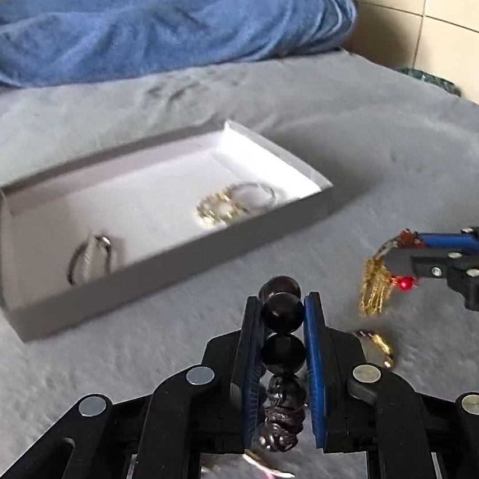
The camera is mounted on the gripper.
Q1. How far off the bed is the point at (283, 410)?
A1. Approximately 92 millimetres.

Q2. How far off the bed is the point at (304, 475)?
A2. Approximately 0 millimetres.

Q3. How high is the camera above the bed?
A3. Approximately 200 millimetres.

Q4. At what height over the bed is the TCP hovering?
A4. Approximately 94 millimetres.

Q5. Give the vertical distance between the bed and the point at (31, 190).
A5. Approximately 20 millimetres.

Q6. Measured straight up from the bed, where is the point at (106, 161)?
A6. Approximately 23 millimetres.

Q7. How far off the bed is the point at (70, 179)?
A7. Approximately 16 millimetres.

